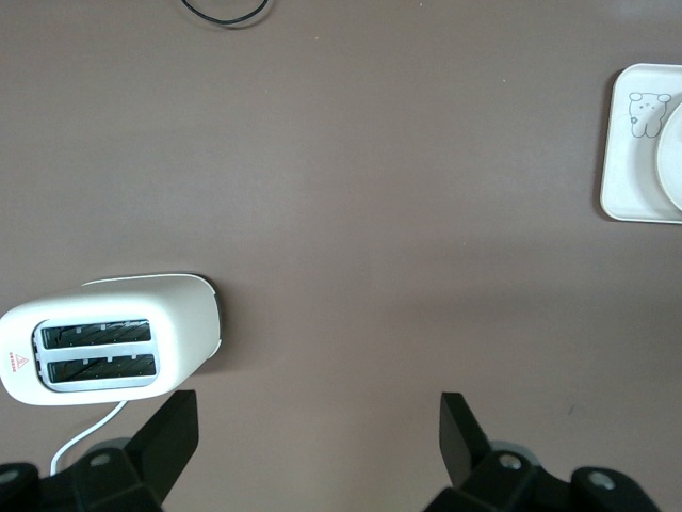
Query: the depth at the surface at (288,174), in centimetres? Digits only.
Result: 60.9
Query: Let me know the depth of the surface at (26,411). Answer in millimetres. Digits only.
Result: 650
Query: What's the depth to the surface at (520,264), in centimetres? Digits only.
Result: 62.0
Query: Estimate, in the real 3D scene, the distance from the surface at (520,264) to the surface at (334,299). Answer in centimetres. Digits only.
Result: 28.6
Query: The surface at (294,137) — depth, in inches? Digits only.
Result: 23.7
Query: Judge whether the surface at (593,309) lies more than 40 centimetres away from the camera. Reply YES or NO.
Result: YES
